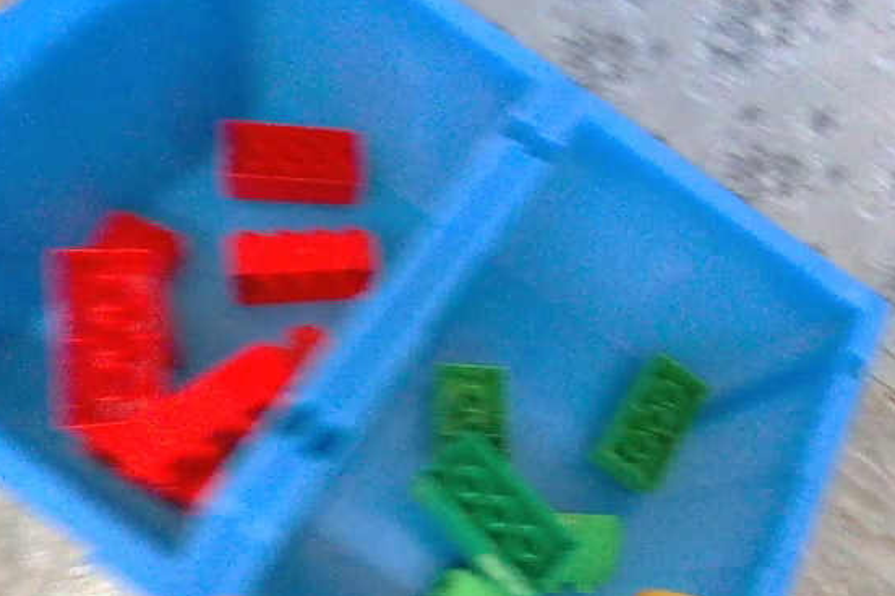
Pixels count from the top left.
(1) If this photo were flipped top-to-bottom, which side of the red lego seen at (276, 162) would the long green brick seen at (500, 522) be on: right or left?
1) right
2) left
Solution: 1
(2) Switching this landscape shot to portrait by rotating it 90 degrees to the right, is the red two-by-two brick seen at (175, 442) below or above the long green brick seen at (500, 522)?
1) below
2) above
Solution: 2
